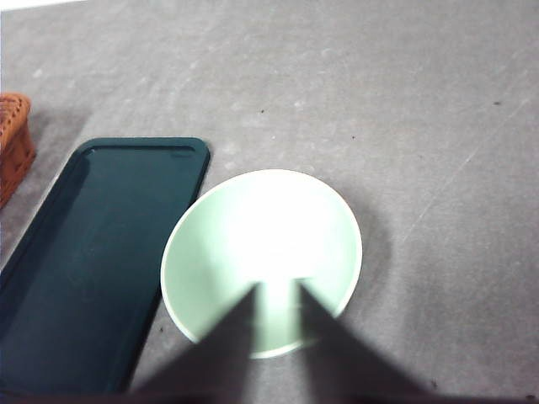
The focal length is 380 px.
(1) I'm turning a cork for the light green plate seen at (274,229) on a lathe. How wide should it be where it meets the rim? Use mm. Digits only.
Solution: 128
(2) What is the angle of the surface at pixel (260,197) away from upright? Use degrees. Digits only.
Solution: 27
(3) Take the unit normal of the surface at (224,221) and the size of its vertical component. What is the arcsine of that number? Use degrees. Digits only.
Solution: 27
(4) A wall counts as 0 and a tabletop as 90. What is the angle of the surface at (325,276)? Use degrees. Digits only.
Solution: 40
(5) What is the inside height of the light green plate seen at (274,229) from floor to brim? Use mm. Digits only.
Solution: 53
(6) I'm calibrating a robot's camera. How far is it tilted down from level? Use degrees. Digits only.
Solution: 54
